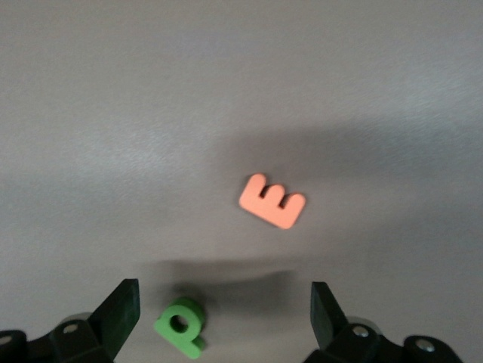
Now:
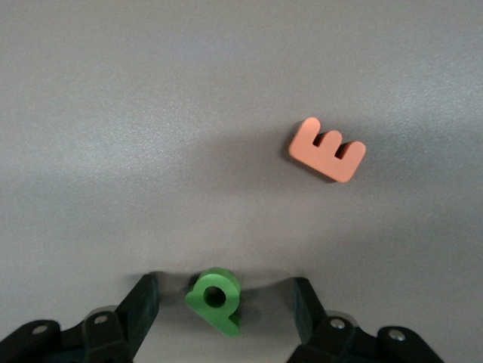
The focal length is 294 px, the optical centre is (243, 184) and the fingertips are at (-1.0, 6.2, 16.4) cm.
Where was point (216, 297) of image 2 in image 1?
[181, 324]
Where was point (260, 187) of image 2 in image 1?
[219, 225]
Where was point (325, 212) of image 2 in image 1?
[273, 250]
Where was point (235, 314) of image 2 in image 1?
[198, 338]
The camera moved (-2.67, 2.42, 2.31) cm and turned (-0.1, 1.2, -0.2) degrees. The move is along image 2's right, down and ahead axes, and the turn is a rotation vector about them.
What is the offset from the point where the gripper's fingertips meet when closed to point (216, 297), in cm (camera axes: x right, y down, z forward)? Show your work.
Match in image 1: (181, 324)
Lens distortion: small
Corrected for the turn = (181, 324) rotated by (0.1, -1.2, 0.2) degrees = (174, 324)
Disparity in x = 174 - 216 = -42 px
Pixels from centre = 174 - 243 = -69 px
Depth = (focal length * move right - pixels from centre * move ahead) / disparity = (294 * (-2.67) - (-69) * 2.31) / (-42) = (-784.98 - (-159.39)) / (-42) = -625.59 / (-42) = 14.9 cm
Right of the camera = (x - centre x) * depth / focal length = (216 - 243) * 14.9 / 294 = -1.4 cm
Down from the camera = (y - centre y) * depth / focal length = (297 - 184) * 14.9 / 294 = 5.7 cm
Offset = (right, down, depth) - fingertips = (-1.4, 5.7, 14.9) - (-1.0, 6.2, 16.4) = (-0.4, -0.5, -1.5) cm
Would the fingertips close on that exact spot? yes
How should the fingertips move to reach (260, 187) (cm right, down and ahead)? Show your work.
Match in image 1: (219, 225)
Lens distortion: small
Corrected for the turn = (219, 225) rotated by (0.1, -1.2, 0.2) degrees = (213, 224)
Disparity in x = 213 - 260 = -47 px
Pixels from centre = 213 - 243 = -30 px
Depth = (focal length * move right - pixels from centre * move ahead) / disparity = (294 * (-2.67) - (-30) * 2.31) / (-47) = (-784.98 - (-69.3)) / (-47) = -715.68 / (-47) = 15.2 cm
Right of the camera = (x - centre x) * depth / focal length = (260 - 243) * 15.2 / 294 = 0.9 cm
Down from the camera = (y - centre y) * depth / focal length = (187 - 184) * 15.2 / 294 = 0.2 cm
Offset = (right, down, depth) - fingertips = (0.9, 0.2, 15.2) - (-1.0, 6.2, 16.4) = (1.9, -6.0, -1.2) cm
Would the fingertips close on that exact spot? no
